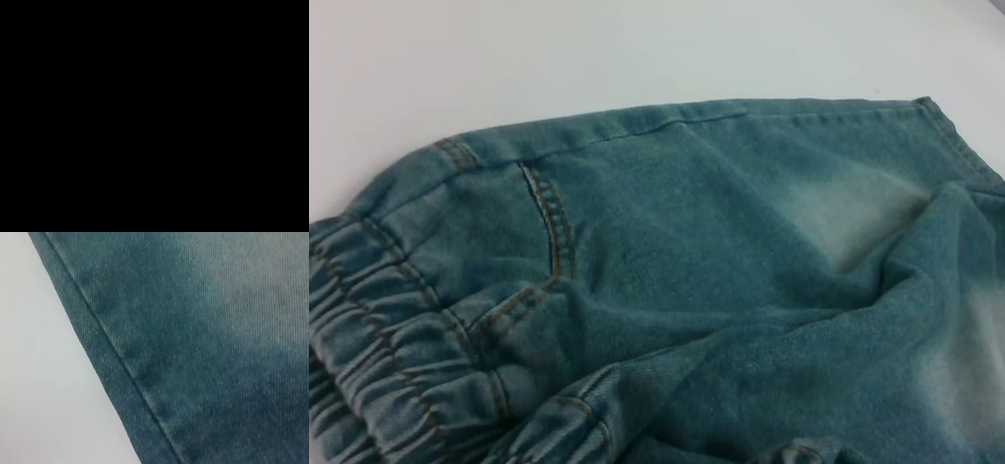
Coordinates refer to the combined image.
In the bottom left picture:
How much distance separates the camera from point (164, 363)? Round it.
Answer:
25 cm.
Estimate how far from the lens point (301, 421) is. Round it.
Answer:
22 cm.
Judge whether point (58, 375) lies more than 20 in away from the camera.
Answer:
No.
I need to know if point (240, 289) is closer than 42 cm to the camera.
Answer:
Yes.
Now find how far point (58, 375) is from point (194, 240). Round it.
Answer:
10 cm.
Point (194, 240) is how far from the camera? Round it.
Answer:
26 cm.
